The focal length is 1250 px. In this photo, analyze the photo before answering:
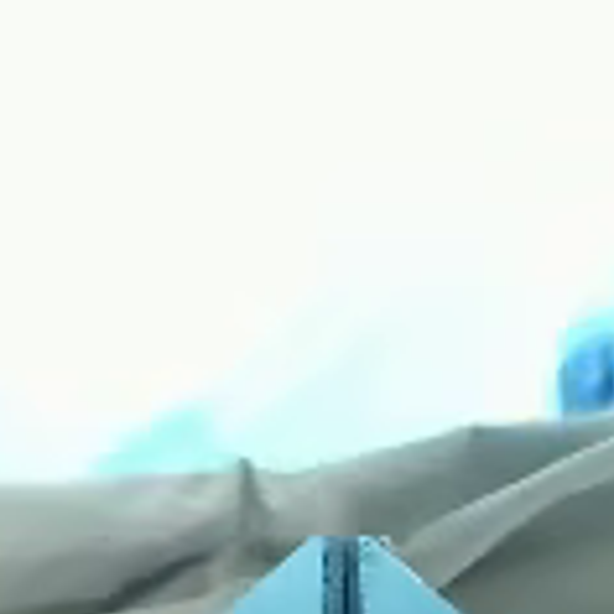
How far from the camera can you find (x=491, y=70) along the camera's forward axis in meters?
0.591

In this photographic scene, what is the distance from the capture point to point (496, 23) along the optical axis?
0.595m

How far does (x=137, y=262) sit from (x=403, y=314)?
0.502 ft

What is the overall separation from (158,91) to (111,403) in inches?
4.13

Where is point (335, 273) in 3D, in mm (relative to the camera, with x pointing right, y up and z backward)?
(11, 13, -499)

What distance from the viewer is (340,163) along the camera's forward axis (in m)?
0.501

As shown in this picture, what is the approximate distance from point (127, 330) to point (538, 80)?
0.982ft

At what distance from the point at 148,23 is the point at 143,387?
0.393 feet

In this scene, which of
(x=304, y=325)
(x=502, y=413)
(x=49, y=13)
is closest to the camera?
(x=49, y=13)

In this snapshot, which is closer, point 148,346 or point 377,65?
point 148,346

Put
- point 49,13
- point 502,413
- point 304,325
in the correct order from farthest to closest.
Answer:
point 502,413, point 304,325, point 49,13

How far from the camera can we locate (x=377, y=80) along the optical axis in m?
0.521

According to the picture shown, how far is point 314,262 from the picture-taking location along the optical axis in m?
0.489

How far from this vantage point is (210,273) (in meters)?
0.445

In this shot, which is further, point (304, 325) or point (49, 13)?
point (304, 325)

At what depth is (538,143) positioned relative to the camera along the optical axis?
62.7cm

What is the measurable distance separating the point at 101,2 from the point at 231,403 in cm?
14.4

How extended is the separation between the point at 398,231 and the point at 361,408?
78 millimetres

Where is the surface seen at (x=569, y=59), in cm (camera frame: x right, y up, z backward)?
(13.6, 12.8, -65.1)

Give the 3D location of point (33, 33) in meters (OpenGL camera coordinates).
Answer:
(-0.081, 0.081, -0.384)

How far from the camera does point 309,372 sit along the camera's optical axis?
0.486 metres

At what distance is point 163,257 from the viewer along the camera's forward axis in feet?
1.402

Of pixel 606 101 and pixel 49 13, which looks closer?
pixel 49 13
